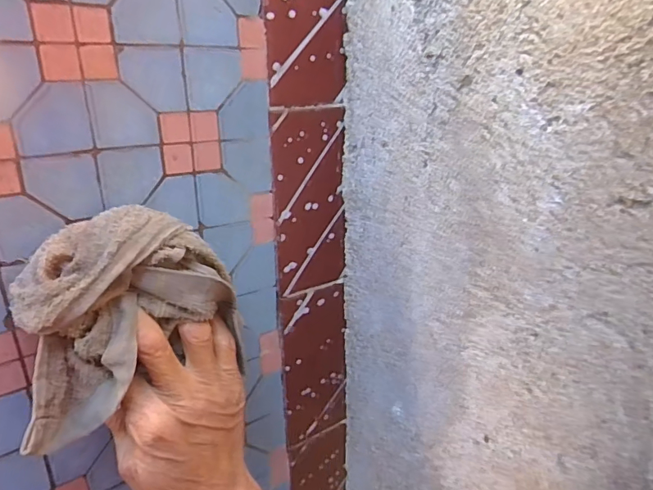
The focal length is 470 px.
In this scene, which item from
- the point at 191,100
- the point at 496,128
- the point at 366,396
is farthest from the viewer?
the point at 366,396

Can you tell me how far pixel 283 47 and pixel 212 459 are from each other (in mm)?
278

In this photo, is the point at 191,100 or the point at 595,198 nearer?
the point at 595,198

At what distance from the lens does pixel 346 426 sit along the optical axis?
46.3 centimetres

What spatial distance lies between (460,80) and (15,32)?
0.824 ft

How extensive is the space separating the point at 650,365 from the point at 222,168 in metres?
0.275

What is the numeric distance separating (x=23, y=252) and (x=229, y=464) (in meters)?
0.180

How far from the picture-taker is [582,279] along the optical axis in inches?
10.01

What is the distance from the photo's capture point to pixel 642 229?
22.6 cm

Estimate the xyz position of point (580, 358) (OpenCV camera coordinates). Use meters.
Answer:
(0.141, 0.063, 0.265)

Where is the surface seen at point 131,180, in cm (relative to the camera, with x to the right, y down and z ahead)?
(-12.5, -4.1, 29.4)

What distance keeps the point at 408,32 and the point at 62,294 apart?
10.41 inches

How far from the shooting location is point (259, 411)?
404mm

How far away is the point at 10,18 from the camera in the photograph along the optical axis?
23.9 centimetres

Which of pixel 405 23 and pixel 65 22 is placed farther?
pixel 405 23

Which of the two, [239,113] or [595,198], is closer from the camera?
[595,198]

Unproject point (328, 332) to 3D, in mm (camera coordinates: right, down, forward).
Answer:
(1, 79, 424)

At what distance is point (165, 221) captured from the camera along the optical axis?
27.7 centimetres

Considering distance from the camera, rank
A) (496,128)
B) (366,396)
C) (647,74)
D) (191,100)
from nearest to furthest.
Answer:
(647,74) → (496,128) → (191,100) → (366,396)

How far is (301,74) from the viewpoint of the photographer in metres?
0.344

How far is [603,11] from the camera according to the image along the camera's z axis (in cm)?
22.2

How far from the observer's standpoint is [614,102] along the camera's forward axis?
22.6cm

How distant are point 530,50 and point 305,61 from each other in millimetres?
157
